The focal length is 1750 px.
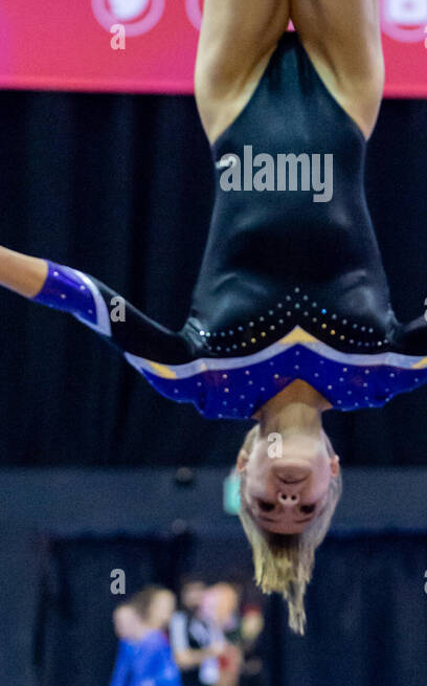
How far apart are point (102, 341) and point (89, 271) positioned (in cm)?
34

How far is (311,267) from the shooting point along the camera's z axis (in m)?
4.19

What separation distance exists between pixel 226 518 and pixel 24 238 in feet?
5.23

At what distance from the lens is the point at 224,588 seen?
741cm

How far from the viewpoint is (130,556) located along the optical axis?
756 centimetres

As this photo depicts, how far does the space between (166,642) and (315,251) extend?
332cm

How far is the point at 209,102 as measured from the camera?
4.46m

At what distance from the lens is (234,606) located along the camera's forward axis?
7.43 m

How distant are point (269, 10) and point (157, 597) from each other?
134 inches

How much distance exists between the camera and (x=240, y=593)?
745cm

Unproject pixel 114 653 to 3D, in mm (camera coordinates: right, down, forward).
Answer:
(-414, 1299, 7478)

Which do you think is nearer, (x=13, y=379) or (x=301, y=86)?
(x=301, y=86)

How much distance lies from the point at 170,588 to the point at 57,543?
20.6 inches

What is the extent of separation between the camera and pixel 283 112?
4.37 meters

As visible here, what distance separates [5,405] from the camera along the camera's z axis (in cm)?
794

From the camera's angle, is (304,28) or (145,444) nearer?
(304,28)

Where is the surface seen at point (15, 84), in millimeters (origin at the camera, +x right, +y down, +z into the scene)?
(-848, -1104, 7446)

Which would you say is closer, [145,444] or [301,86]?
[301,86]

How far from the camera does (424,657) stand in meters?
7.57

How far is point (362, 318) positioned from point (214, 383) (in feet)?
1.27

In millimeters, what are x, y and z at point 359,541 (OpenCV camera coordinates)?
(628, 853, 7566)
